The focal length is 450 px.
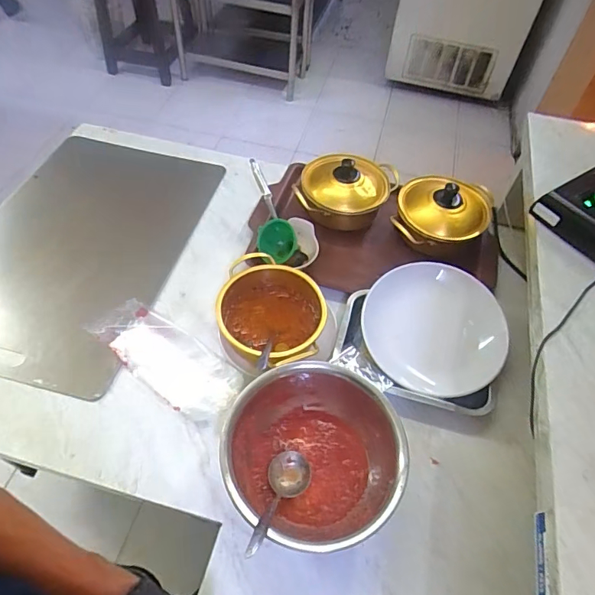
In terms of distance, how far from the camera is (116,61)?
8.168 ft

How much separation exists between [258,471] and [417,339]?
1.046 feet

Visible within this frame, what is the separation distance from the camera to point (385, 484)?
0.614 m

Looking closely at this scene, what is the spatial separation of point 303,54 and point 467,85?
2.918 feet

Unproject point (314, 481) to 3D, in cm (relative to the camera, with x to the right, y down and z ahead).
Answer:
(2.4, 26.0, 63.5)

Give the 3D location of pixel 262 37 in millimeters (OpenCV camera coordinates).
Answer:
(-176, -1319, 2276)

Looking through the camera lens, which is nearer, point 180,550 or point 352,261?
point 180,550

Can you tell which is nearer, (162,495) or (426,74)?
(162,495)

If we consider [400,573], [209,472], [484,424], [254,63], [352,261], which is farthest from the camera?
[254,63]

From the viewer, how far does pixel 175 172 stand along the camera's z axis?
1061mm

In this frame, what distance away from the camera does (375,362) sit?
0.735 m

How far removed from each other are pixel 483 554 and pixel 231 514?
0.335 m

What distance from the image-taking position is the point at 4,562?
1.166 ft

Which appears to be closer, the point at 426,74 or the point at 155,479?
the point at 155,479

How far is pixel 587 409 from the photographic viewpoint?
0.505 meters

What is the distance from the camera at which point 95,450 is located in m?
0.647

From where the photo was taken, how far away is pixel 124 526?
0.669m

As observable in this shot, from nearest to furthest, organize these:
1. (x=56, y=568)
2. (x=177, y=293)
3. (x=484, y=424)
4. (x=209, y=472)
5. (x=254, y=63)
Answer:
(x=56, y=568) → (x=209, y=472) → (x=484, y=424) → (x=177, y=293) → (x=254, y=63)

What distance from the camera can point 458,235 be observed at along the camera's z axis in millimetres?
842

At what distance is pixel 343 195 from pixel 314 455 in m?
0.486

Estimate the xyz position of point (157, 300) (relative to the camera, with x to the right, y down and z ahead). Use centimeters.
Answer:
(-24.5, 0.6, 78.7)

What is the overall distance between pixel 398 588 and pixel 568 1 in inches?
92.00

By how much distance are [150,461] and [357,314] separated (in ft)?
1.306
